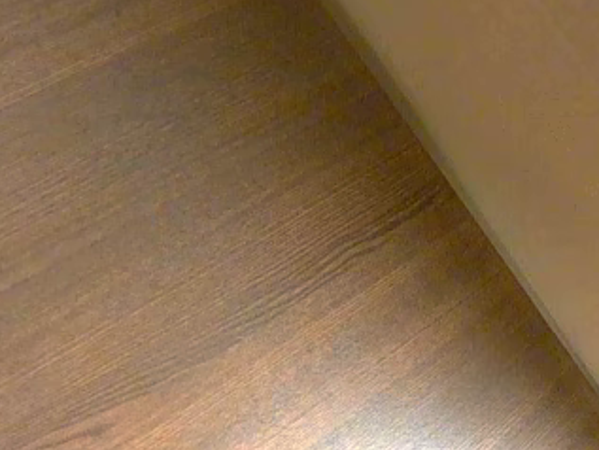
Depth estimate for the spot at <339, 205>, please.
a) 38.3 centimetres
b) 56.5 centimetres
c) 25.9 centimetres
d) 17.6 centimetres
b) 56.5 centimetres

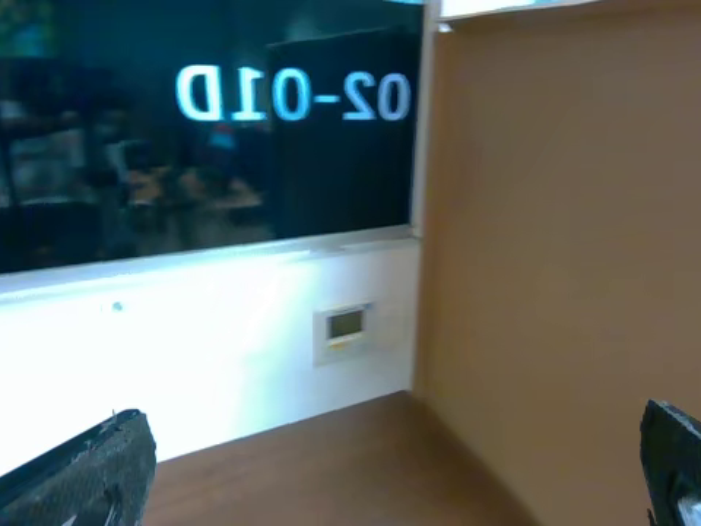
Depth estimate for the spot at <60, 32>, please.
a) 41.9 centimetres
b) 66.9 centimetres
b) 66.9 centimetres

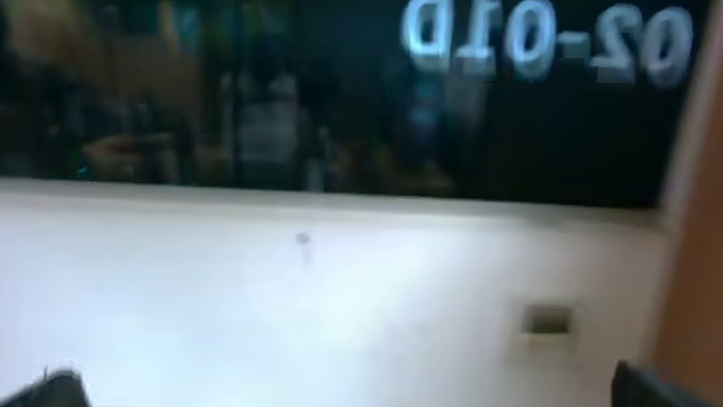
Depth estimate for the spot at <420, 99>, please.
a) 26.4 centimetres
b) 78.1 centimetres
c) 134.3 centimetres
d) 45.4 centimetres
b) 78.1 centimetres

